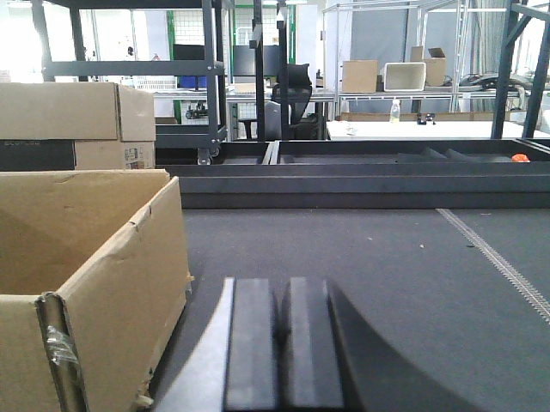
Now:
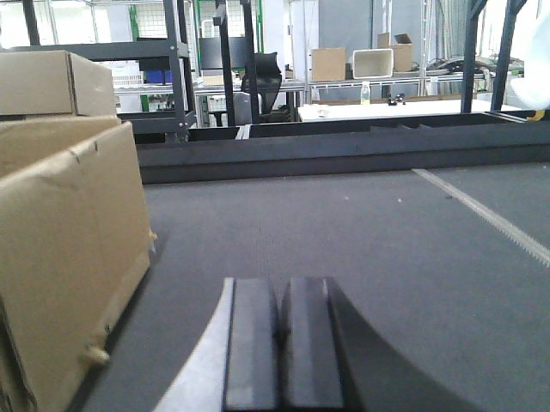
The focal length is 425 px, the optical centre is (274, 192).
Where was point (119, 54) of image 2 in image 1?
[158, 71]
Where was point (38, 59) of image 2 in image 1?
[88, 90]
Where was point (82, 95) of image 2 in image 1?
[126, 122]
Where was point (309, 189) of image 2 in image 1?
[335, 226]
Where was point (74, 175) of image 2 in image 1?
[134, 244]
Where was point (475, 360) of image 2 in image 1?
out of view
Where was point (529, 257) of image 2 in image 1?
[542, 322]
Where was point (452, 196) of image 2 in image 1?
[474, 244]
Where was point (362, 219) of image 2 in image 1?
[384, 265]
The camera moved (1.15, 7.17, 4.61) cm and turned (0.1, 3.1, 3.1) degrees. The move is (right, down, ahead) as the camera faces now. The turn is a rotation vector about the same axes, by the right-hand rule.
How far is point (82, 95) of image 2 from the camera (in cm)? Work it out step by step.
In image 1: (126, 122)
Lens distortion: small
With the camera's turn undone = (126, 122) rotated by (-0.1, -3.1, -3.1) degrees = (96, 130)
Shift in y = 130 − 95 = 35 px
Pixels from centre = 130 − 192 = -62 px
Depth = (focal length × move down − pixels from centre × move ahead) ÷ shift = (425 × 7.17 − (-62) × 4.61) ÷ 35 = (3047.25 − (-285.82)) ÷ 35 = 3333.07 ÷ 35 = 95.2 cm
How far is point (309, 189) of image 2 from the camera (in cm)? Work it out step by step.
In image 1: (335, 226)
Lens distortion: small
With the camera's turn undone = (335, 226) rotated by (-0.1, -3.1, -3.1) degrees = (313, 224)
Shift in y = 224 − 189 = 35 px
Pixels from centre = 224 − 192 = 32 px
Depth = (focal length × move down − pixels from centre × move ahead) ÷ shift = (425 × 7.17 − 32 × 4.61) ÷ 35 = (3047.25 − 147.52) ÷ 35 = 2899.73 ÷ 35 = 82.8 cm
